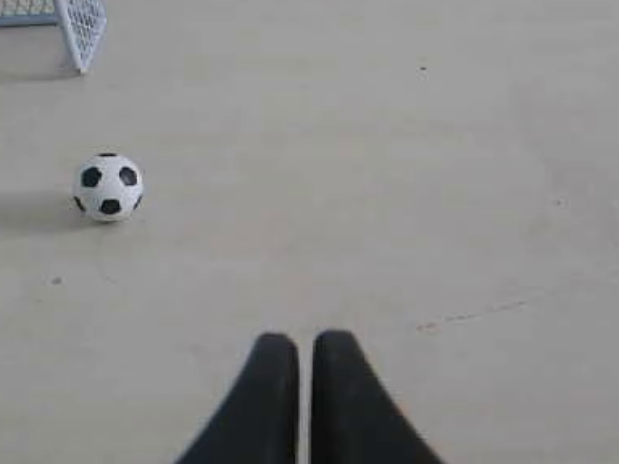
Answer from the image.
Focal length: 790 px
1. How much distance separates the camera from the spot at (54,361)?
Approx. 35.4cm
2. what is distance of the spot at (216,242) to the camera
Approx. 40.5cm
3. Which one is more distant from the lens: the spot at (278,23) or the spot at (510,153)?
The spot at (278,23)
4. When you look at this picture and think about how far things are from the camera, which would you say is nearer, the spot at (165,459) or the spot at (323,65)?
The spot at (165,459)
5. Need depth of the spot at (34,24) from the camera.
Approx. 61.7cm
